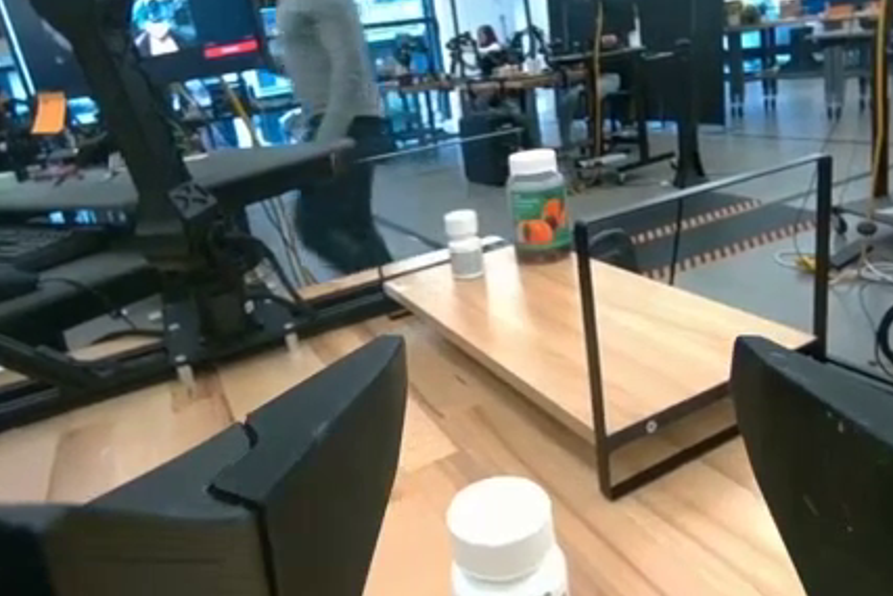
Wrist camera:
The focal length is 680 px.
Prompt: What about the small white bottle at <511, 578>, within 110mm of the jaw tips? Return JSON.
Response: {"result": false}

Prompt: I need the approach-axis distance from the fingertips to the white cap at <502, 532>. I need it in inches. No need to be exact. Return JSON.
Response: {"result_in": 4}

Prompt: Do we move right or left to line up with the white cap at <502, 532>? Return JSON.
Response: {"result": "left"}

